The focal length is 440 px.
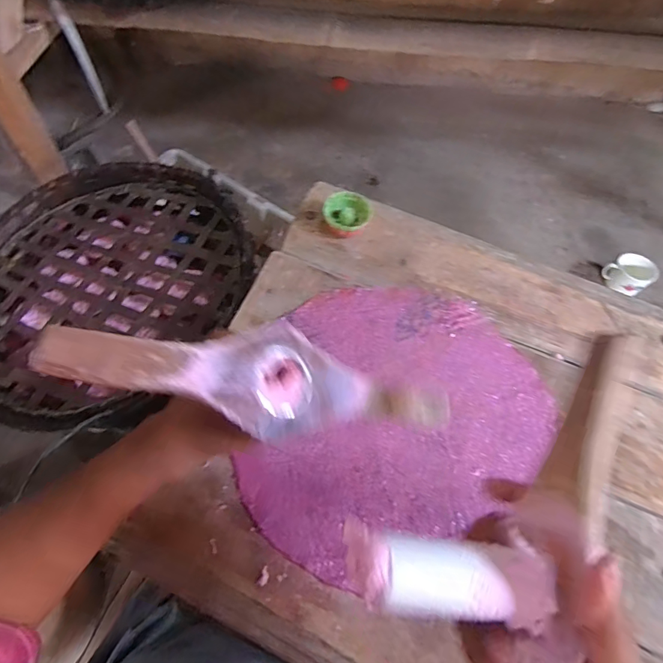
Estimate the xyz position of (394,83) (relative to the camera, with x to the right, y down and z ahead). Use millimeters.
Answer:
(195, -780, 1343)

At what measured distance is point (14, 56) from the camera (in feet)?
2.430

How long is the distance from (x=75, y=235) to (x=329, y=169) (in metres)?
0.653

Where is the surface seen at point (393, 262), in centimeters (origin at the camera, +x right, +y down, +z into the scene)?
(7.9, -9.1, 56.7)

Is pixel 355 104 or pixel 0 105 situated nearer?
pixel 0 105

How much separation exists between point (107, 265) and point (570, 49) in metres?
0.916

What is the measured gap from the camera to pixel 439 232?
0.615 m

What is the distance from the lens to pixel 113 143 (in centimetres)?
112.2

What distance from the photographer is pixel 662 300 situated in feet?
3.421

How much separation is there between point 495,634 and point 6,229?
2.675ft

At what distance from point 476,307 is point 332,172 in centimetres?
71.8

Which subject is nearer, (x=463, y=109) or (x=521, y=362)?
(x=521, y=362)

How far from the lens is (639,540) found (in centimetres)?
44.8

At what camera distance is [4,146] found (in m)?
0.995

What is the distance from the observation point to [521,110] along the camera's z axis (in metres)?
1.306

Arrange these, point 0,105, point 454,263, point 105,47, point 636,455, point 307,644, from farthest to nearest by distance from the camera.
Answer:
1. point 105,47
2. point 0,105
3. point 454,263
4. point 636,455
5. point 307,644

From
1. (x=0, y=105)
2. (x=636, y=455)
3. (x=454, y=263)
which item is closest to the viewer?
(x=636, y=455)

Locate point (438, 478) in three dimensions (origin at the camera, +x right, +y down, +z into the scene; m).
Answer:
(0.107, 0.147, 0.457)

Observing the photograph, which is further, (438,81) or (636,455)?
(438,81)

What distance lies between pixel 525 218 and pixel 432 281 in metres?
0.669

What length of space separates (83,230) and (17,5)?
0.441 metres

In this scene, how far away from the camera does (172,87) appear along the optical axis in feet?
4.116

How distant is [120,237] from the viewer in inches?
27.36
